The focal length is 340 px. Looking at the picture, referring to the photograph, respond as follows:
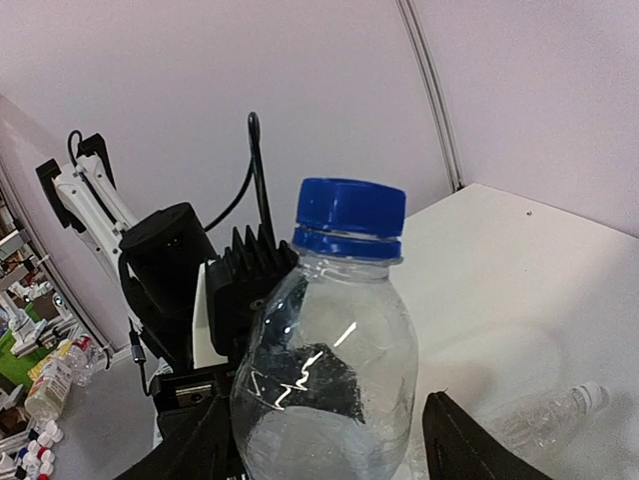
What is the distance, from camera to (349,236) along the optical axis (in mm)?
80

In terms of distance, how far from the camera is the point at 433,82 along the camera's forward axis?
77.2 cm

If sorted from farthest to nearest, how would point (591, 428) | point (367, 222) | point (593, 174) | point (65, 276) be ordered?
point (65, 276) → point (593, 174) → point (591, 428) → point (367, 222)

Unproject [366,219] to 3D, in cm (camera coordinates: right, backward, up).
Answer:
(1.1, -7.9, 0.5)

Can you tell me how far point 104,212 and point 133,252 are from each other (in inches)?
6.41

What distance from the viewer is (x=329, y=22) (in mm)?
665

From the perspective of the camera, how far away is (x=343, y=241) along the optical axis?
8.0cm

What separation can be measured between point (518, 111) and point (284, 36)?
0.518m

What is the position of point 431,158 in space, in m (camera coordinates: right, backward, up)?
(0.297, -0.865, 0.215)

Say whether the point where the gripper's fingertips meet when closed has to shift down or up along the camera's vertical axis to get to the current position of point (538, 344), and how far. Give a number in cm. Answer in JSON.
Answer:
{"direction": "down", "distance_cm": 8.4}

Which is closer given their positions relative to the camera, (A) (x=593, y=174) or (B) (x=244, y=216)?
(A) (x=593, y=174)

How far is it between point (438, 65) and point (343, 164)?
0.350 metres

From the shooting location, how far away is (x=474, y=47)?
59.6 centimetres

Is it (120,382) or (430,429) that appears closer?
(430,429)

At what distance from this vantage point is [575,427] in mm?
250

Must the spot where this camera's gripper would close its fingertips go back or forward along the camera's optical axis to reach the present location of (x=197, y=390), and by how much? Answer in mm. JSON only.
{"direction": "forward", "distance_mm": 54}

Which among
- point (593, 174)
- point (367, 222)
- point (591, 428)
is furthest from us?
point (593, 174)

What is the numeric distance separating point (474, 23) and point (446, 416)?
2.433 feet

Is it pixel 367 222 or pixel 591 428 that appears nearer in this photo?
pixel 367 222

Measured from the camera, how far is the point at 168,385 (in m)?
0.144

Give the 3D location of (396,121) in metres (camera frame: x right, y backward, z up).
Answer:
(0.188, -0.798, 0.290)

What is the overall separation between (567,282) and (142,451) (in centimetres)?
72.3

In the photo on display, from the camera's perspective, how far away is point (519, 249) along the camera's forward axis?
0.542 meters

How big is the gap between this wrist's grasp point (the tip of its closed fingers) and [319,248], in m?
0.051

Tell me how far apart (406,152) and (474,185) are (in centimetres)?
20.1

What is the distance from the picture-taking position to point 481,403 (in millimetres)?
334

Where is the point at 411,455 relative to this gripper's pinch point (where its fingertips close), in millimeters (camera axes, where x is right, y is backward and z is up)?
(98, -219, -184)
